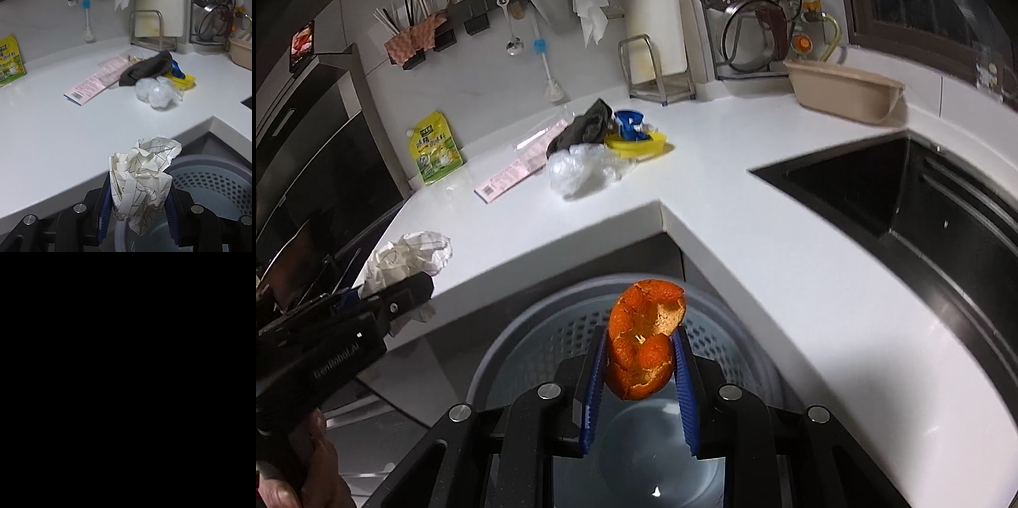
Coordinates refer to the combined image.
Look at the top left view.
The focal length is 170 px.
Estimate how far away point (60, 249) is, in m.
0.05
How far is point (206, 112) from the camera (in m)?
0.28
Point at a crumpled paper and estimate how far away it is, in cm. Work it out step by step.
Pixel: (143, 170)
Edge pixels: (109, 174), (169, 191)
Span in the image = sqrt((169 - 109)^2 + (191 - 174)^2) = 62 px
True span ≈ 3.7 cm
Distance from the camera = focal length * true span / span in the image = 170 * 3.7 / 62 = 10.1 cm
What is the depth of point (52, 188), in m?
0.17
